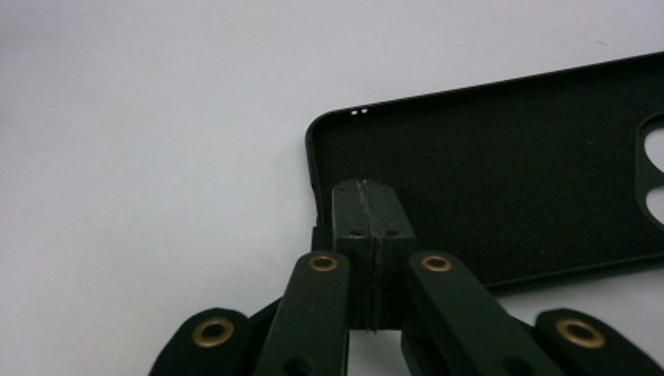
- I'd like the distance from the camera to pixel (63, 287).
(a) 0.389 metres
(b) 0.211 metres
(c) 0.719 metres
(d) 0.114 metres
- d
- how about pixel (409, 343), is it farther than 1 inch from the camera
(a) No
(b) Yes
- b
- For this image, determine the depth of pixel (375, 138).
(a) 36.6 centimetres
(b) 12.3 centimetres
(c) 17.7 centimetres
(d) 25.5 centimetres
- b
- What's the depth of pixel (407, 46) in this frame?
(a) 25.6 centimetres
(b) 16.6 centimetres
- b
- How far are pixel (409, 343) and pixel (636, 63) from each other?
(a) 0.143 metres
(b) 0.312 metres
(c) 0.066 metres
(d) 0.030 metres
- a
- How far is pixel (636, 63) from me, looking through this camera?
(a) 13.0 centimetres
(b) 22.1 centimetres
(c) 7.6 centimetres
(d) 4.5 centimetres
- a
